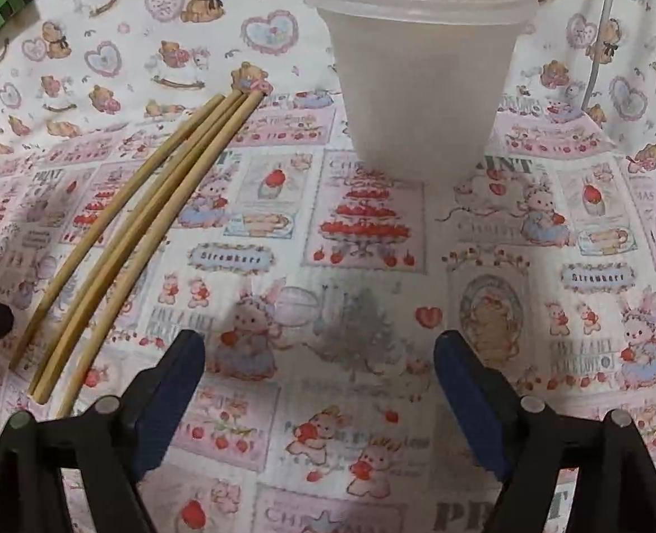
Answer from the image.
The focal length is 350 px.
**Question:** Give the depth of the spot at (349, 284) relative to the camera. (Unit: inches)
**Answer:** Depth: 5.6 in.

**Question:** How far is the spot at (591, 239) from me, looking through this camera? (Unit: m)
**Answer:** Somewhere near 0.133 m.

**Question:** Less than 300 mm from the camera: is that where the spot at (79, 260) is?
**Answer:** Yes.

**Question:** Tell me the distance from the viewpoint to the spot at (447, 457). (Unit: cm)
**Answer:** Approximately 10.4 cm.

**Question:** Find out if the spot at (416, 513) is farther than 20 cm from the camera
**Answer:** No.

